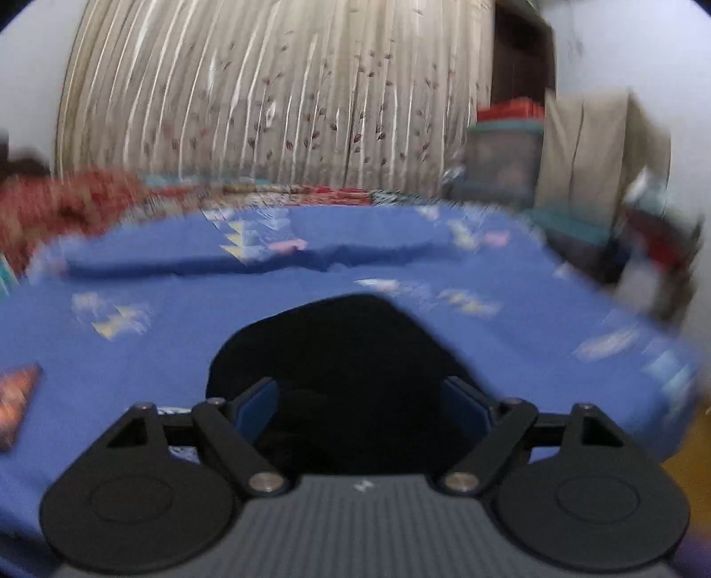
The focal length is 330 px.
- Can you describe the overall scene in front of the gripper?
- The gripper faces a wide blue patterned sheet with a black item lying on it, in what looks like a bedroom. Pale patterned curtains hang at the back, with reddish fabric to the left. On the right are a storage container with something red on top and some draped beige cloth.
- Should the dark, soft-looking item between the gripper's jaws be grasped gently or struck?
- Gently
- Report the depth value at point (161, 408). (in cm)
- Its depth is about 25.1 centimetres.
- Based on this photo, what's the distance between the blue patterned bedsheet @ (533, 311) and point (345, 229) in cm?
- I'd say 44.7 centimetres.
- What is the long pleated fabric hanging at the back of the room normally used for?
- Covering a window or opening
